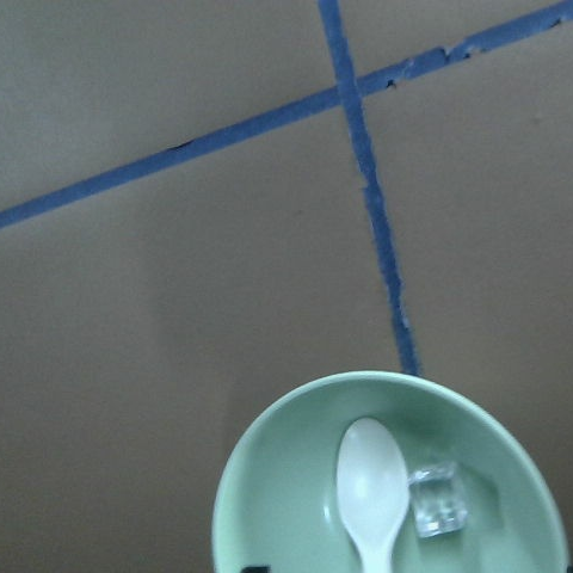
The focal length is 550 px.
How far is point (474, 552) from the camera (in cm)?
25.8
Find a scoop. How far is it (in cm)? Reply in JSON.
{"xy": [371, 472], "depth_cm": 26.9}
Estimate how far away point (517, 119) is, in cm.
26.4
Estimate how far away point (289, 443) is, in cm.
27.0
